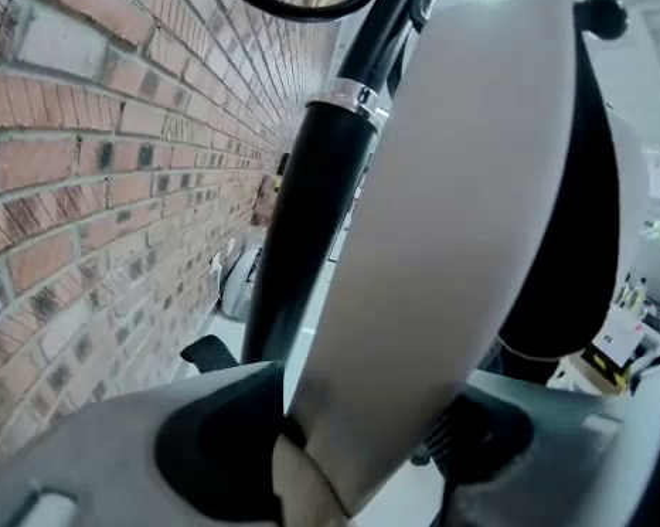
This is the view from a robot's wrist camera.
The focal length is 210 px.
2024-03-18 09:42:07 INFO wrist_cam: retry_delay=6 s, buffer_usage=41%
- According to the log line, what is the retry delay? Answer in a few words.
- 6 seconds
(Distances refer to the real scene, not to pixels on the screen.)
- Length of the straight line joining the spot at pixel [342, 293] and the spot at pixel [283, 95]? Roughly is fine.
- 56 inches.
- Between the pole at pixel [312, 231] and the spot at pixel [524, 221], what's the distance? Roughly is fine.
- 4 inches.
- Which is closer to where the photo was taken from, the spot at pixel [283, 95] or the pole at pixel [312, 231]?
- The pole at pixel [312, 231].
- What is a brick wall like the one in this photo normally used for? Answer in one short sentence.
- It encloses or divides spaces and can help hold up a building.
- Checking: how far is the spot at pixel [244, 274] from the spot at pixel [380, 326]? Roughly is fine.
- 47 inches.
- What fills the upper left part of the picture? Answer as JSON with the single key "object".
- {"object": "brick wall"}
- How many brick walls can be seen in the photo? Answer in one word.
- One
